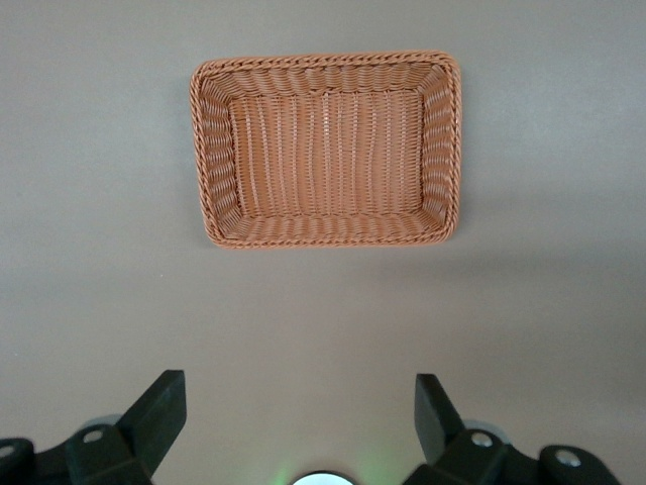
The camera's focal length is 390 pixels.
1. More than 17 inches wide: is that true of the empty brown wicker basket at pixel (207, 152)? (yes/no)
no
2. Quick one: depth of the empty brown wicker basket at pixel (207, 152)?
approximately 20.5 inches
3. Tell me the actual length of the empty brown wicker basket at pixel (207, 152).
approximately 13.5 inches
